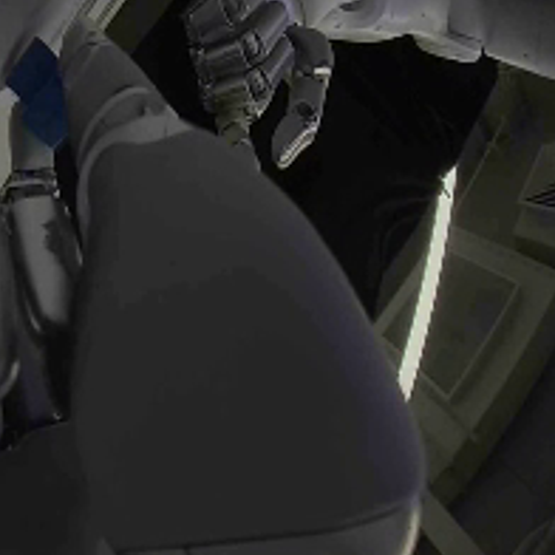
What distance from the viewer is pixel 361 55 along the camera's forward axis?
47.69 inches

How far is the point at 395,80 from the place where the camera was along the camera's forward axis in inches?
51.10

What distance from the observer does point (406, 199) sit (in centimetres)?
144.7

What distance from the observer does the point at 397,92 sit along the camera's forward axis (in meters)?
1.312

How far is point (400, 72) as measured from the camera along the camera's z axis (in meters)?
1.306

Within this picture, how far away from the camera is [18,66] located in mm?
97

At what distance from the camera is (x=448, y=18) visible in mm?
412

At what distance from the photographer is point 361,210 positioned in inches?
52.49

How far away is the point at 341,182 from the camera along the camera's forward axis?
1.260 m
